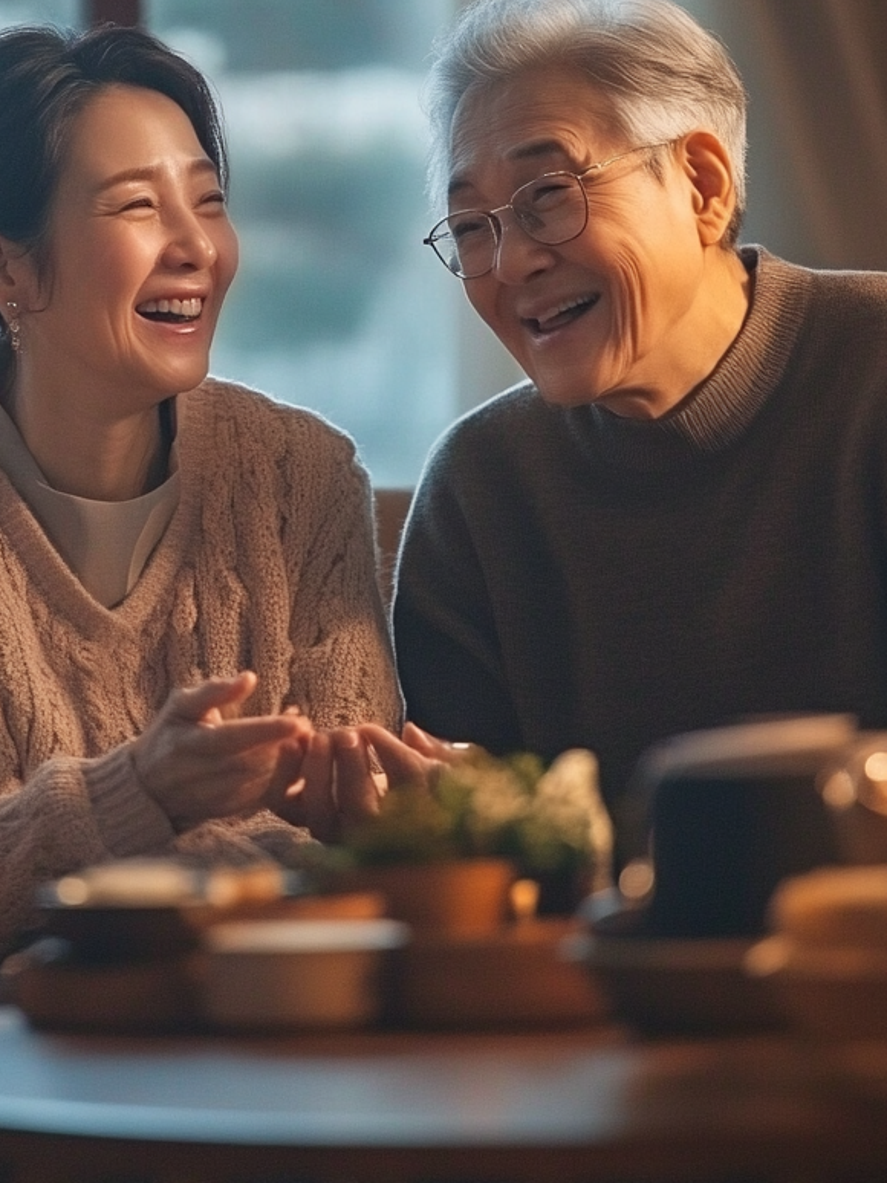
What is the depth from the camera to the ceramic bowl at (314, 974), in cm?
267.2
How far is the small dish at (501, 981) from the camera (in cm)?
267.0
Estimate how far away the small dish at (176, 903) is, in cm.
271.6
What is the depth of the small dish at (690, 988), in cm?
262.6
